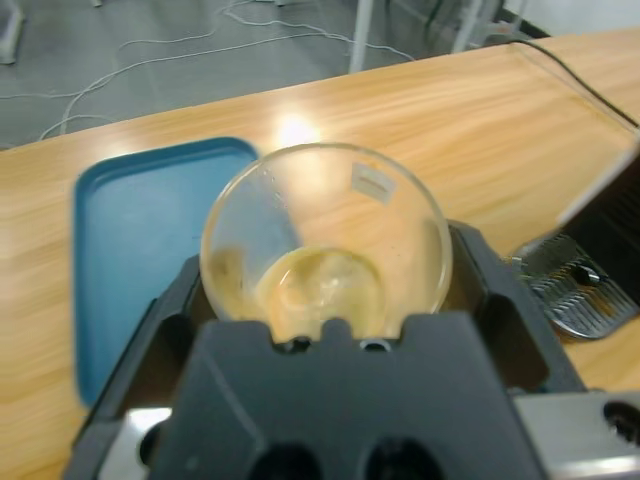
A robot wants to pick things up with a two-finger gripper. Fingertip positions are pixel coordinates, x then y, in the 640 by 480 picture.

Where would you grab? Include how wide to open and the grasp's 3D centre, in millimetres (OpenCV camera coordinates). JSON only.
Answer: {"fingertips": [[61, 200], [102, 215]], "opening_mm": 45, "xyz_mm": [-216, -45, 260]}

